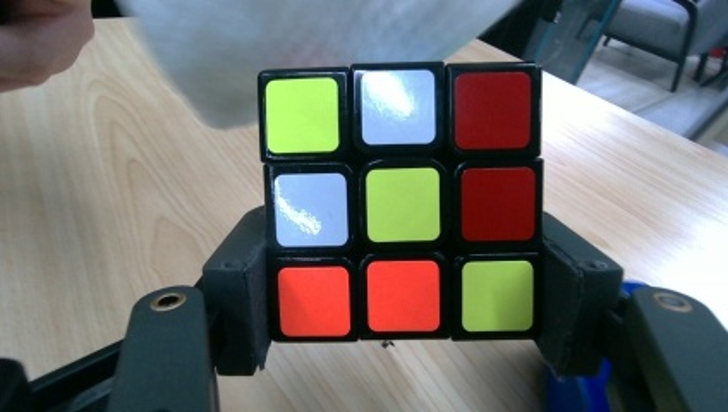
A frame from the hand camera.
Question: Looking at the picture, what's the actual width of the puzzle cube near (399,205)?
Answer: 0.058 m

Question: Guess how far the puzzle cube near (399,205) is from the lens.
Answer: 0.079 m

